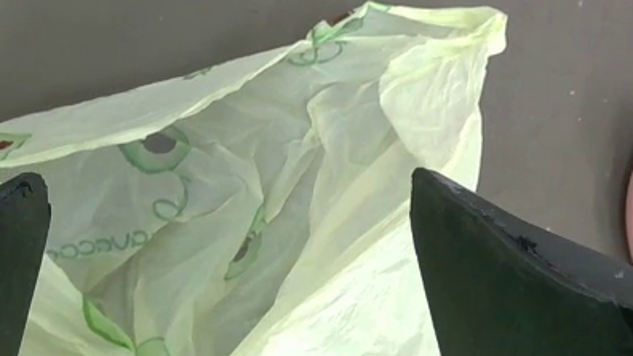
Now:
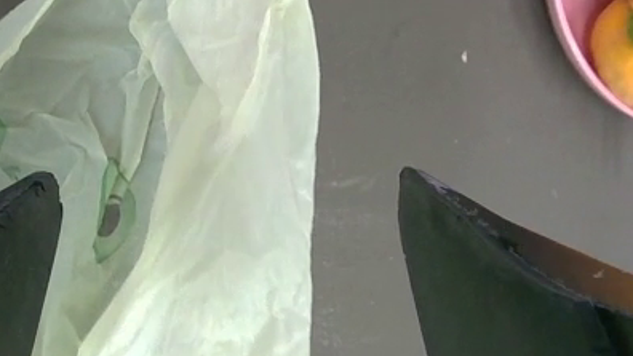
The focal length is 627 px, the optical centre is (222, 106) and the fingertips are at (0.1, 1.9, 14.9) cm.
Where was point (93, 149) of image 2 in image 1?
[254, 187]
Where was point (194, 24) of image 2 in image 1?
[401, 111]
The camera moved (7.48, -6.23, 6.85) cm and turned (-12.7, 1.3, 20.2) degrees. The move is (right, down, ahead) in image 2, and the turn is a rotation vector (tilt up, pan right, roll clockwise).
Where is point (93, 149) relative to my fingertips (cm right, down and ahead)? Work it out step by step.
Same point in image 1: (254, 187)
Lens distortion: small
With the camera's turn undone = (254, 187) rotated by (12.7, -1.3, -20.2) degrees = (242, 37)
Shift in x = 242 - 93 = 149 px
Pixels from centre = 242 - 222 = 20 px
Depth = (focal length × move right - pixels from centre × move ahead) / shift = (627 × 7.48 - 20 × 6.85) / 149 = (4689.96 - 137) / 149 = 4552.96 / 149 = 30.6 cm
Right of the camera = (x - centre x) × depth / focal length = (93 - 222) × 30.6 / 627 = -6.3 cm
Down from the camera = (y - centre y) × depth / focal length = (149 - 106) × 30.6 / 627 = 2.1 cm
From the fingertips = (right, down, depth) - fingertips = (-6.3, 2.1, 30.6) - (0.1, 1.9, 14.9) = (-6.4, 0.2, 15.7) cm
Would closing now pinch that exact spot? no
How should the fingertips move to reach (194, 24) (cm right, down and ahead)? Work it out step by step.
Same point in image 1: (401, 111)
Lens distortion: small
With the camera's turn undone = (401, 111) rotated by (12.7, -1.3, -20.2) degrees = (357, -89)
Shift in x = 357 - 194 = 163 px
Pixels from centre = 357 - 222 = 135 px
Depth = (focal length × move right - pixels from centre × move ahead) / shift = (627 × 7.48 - 135 × 6.85) / 163 = (4689.96 - 924.75) / 163 = 3765.21 / 163 = 23.1 cm
Right of the camera = (x - centre x) × depth / focal length = (194 - 222) × 23.1 / 627 = -1.0 cm
Down from the camera = (y - centre y) × depth / focal length = (24 - 106) × 23.1 / 627 = -3.0 cm
From the fingertips = (right, down, depth) - fingertips = (-1.0, -3.0, 23.1) - (0.1, 1.9, 14.9) = (-1.1, -4.9, 8.2) cm
Would closing now pinch that exact spot? no
